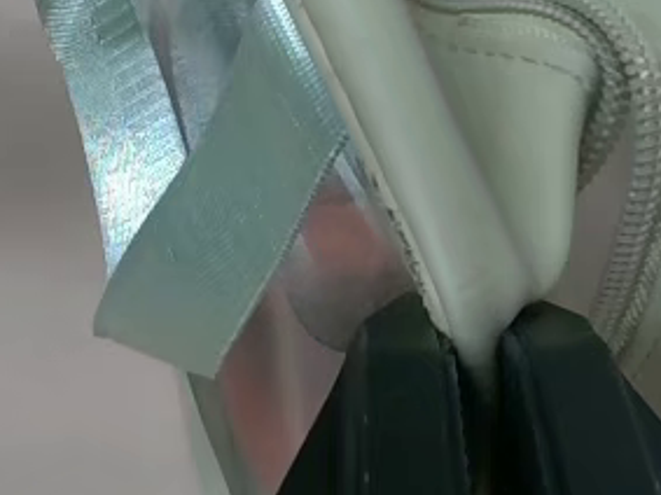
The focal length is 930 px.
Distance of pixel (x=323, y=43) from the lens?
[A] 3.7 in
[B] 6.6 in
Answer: A
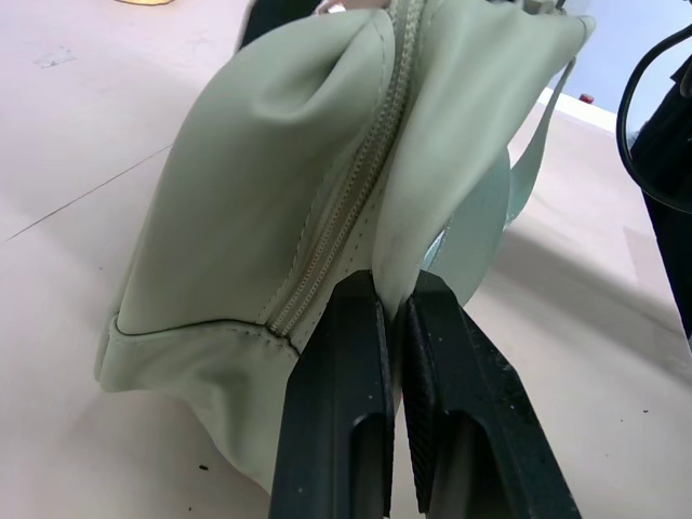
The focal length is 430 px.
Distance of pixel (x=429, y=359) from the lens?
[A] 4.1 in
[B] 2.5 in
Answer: B
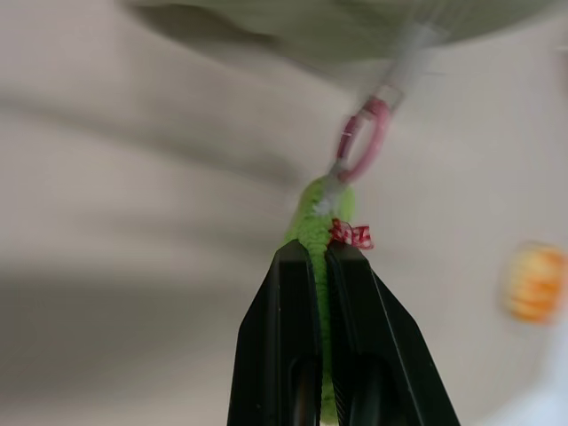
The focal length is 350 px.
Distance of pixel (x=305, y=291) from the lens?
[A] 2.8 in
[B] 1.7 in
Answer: A
